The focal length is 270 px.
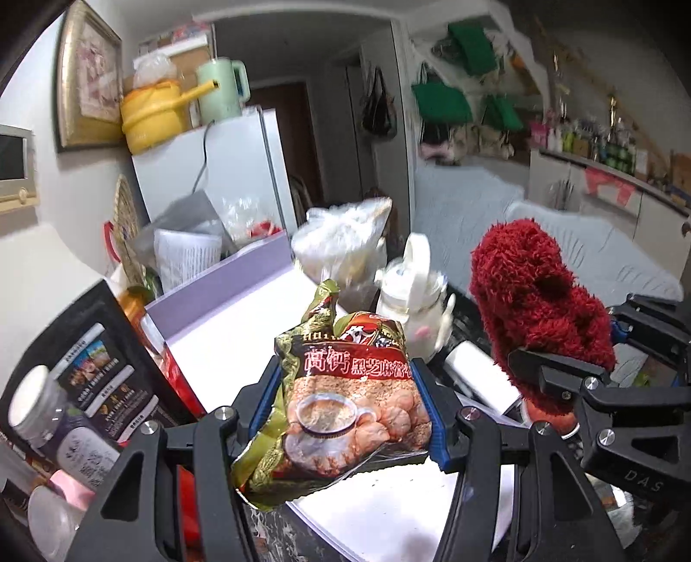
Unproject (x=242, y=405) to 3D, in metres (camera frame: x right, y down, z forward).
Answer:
(-0.034, 0.038, 0.079)

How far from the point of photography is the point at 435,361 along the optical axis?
40.2 cm

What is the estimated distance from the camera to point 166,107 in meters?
0.517

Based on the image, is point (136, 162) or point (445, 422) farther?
point (136, 162)

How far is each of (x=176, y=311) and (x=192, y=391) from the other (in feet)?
0.330

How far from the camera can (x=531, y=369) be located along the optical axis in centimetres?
10.0

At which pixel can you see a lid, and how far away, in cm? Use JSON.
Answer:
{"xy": [415, 303], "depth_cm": 31.4}

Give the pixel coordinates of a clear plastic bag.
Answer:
(341,246)

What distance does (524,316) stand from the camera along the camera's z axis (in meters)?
0.102

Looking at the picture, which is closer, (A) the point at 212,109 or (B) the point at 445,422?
(B) the point at 445,422

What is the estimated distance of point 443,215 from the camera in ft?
2.693

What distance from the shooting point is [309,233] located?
42.1 centimetres

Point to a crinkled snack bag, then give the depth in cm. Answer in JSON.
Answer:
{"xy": [346, 397], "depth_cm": 7.8}

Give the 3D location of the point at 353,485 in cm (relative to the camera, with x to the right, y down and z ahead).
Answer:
(1.1, 22.7, 25.4)

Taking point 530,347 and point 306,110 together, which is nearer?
point 530,347

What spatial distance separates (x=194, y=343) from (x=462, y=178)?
33.84 inches

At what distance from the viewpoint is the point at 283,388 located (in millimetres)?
89

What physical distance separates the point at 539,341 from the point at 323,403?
97mm

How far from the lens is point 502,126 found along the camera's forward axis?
5.285 ft

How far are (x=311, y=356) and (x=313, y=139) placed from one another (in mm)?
3894

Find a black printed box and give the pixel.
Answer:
[104, 380]

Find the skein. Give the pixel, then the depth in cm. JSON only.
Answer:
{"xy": [536, 311], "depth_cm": 9.8}
